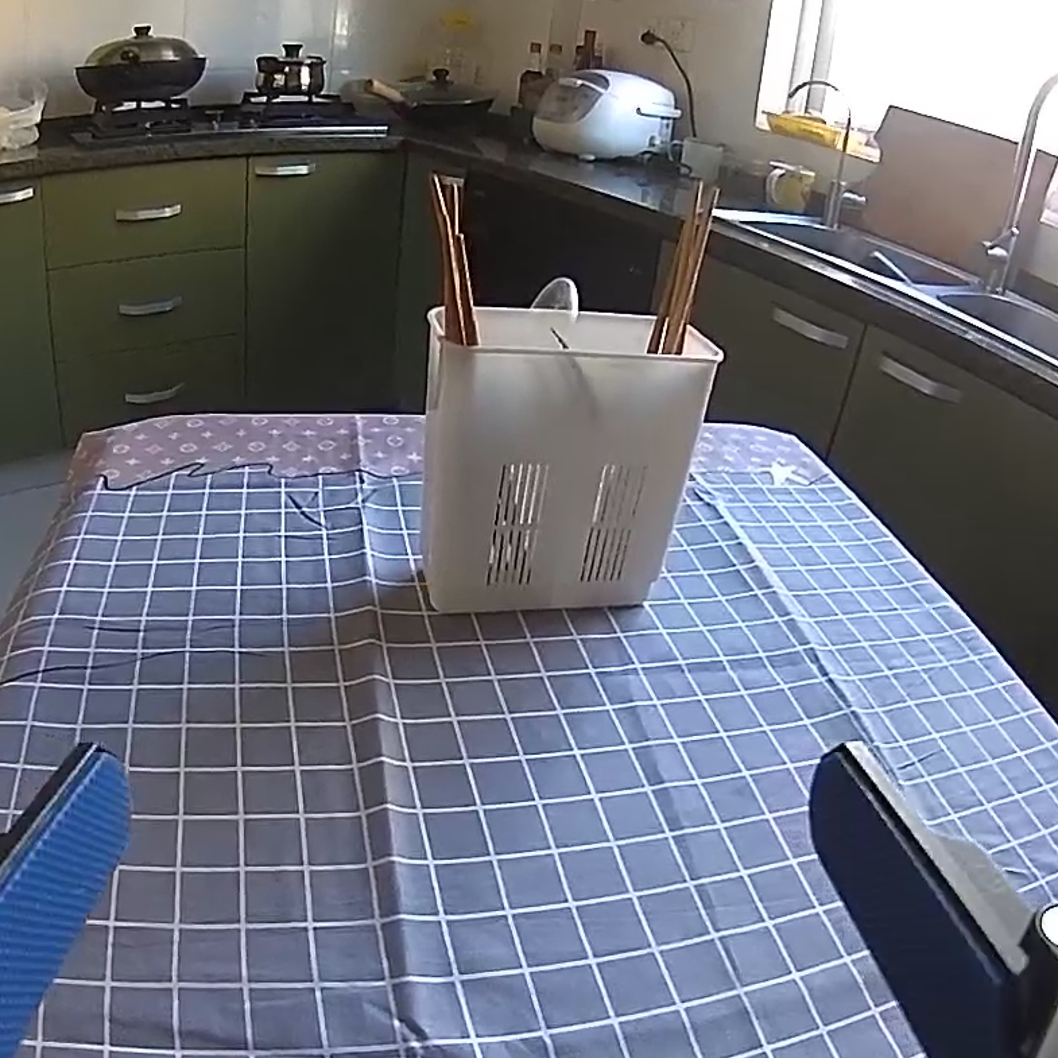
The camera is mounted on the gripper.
Relative to the white plastic utensil basket at x=559, y=436, how far left/right, up/down and forward/back is the cloth at x=471, y=958, using the camera's directions? Answer in cm.

Left: 4.4 cm, down: 20.6 cm, back: 12.3 cm

Does the white plastic utensil basket at x=559, y=436 span more than 6 cm in width?

Yes

